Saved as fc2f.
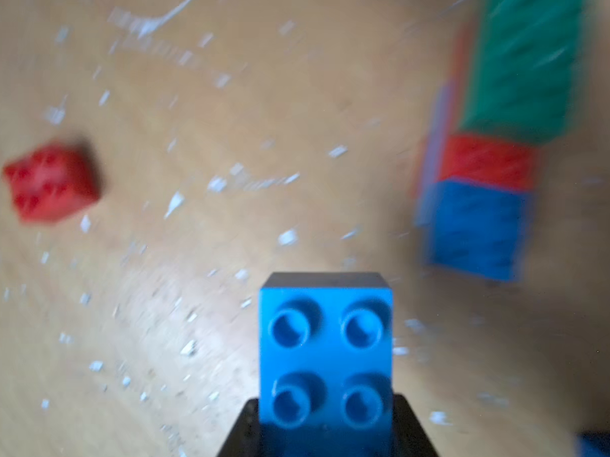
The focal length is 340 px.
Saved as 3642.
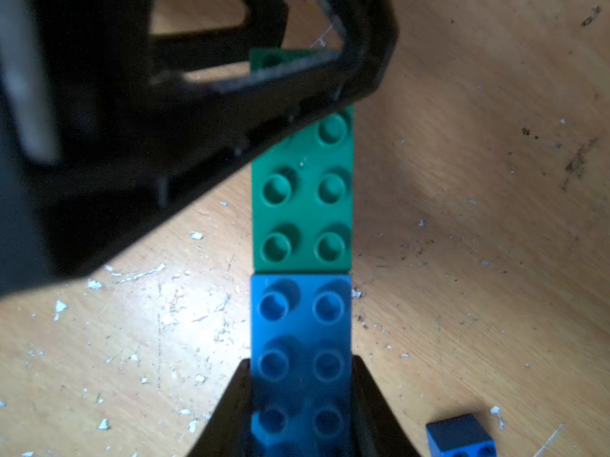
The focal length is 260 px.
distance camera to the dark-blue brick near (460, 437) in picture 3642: 159 mm
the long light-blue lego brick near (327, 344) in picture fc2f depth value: 76 mm
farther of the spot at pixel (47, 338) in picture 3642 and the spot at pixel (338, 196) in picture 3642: the spot at pixel (47, 338) in picture 3642
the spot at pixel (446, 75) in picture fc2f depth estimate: 184 mm
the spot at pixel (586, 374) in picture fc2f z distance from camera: 172 mm
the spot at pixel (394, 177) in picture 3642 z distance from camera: 156 mm
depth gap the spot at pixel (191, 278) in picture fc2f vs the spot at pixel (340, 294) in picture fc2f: 114 mm
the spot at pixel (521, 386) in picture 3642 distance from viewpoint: 173 mm
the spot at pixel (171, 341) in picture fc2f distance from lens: 190 mm
